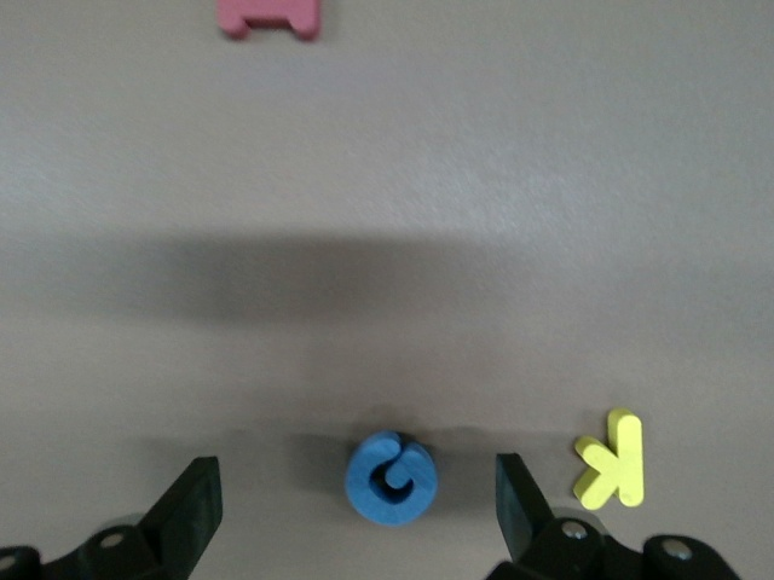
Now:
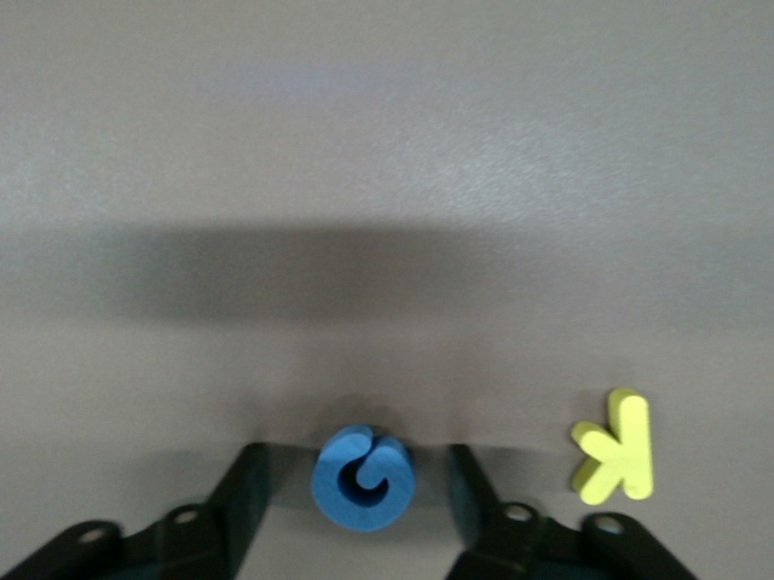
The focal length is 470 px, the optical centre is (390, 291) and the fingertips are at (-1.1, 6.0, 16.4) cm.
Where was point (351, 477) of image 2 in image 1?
[381, 477]
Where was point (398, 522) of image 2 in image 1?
[418, 519]
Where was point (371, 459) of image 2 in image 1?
[399, 462]
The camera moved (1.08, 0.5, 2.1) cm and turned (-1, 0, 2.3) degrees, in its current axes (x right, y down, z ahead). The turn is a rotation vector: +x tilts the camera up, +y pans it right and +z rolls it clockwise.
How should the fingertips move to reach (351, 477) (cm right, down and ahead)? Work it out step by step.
In image 1: (381, 477)
Lens distortion: small
Without the rotation = (381, 477) rotated by (1, 0, -2.3) degrees = (388, 468)
Disparity in x = 388 - 351 = 37 px
Pixels from centre = 388 - 390 = -2 px
Depth = (focal length * move right - pixels from centre * move ahead) / disparity = (470 * 1.08 - (-2) * 2.1) / 37 = (507.6 - (-4.2)) / 37 = 511.8 / 37 = 13.8 cm
Right of the camera = (x - centre x) * depth / focal length = (351 - 390) * 13.8 / 470 = -1.1 cm
Down from the camera = (y - centre y) * depth / focal length = (477 - 291) * 13.8 / 470 = 5.5 cm
From the fingertips = (right, down, depth) - fingertips = (-1.1, 5.5, 13.8) - (-1.1, 6.0, 16.4) = (0.0, -0.5, -2.6) cm
Between the fingers? maybe
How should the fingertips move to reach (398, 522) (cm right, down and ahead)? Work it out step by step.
In image 1: (418, 519)
Lens distortion: small
Without the rotation = (418, 519) rotated by (1, 0, -2.3) degrees = (427, 508)
Disparity in x = 427 - 398 = 29 px
Pixels from centre = 427 - 390 = 37 px
Depth = (focal length * move right - pixels from centre * move ahead) / disparity = (470 * 1.08 - 37 * 2.1) / 29 = (507.6 - 77.7) / 29 = 429.9 / 29 = 14.8 cm
Right of the camera = (x - centre x) * depth / focal length = (398 - 390) * 14.8 / 470 = 0.3 cm
Down from the camera = (y - centre y) * depth / focal length = (522 - 291) * 14.8 / 470 = 7.3 cm
From the fingertips = (right, down, depth) - fingertips = (0.3, 7.3, 14.8) - (-1.1, 6.0, 16.4) = (1.4, 1.3, -1.6) cm
Between the fingers? maybe
